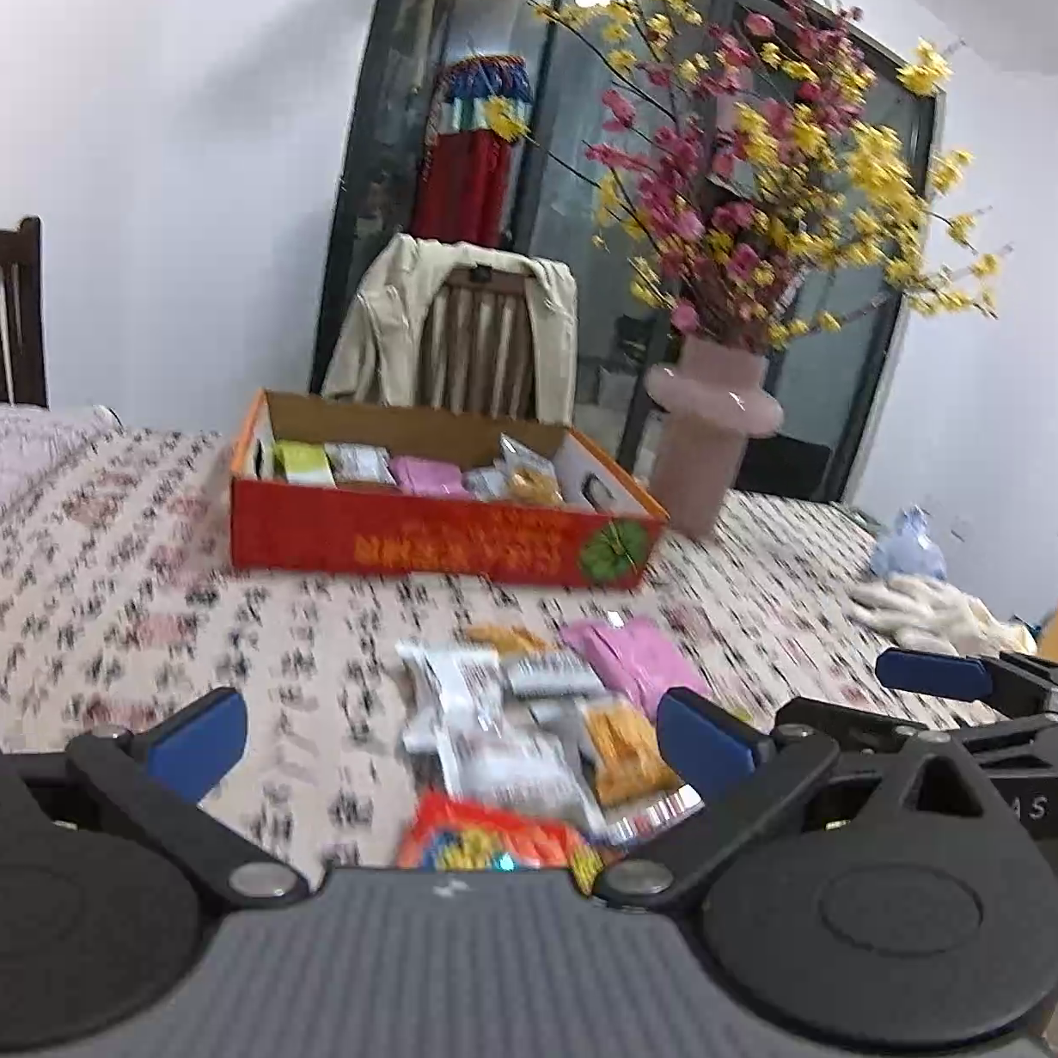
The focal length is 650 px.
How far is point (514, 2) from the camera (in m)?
1.532
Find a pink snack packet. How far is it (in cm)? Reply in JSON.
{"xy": [633, 657], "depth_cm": 38.5}
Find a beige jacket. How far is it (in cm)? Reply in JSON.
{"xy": [380, 335], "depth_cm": 122.6}
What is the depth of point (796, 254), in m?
0.524
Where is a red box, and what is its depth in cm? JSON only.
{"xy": [284, 525], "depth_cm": 42.2}
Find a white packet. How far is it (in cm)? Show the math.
Location: (456, 680)
Edge pixels: (415, 697), (501, 693)
Apparent size = √((501 - 415)² + (697 - 693)²) = 86 px
True size ≈ 4.7 cm
Depth = focal length · true size / apparent size = 650 · 4.7 / 86 = 35.5 cm
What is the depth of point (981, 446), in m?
1.978
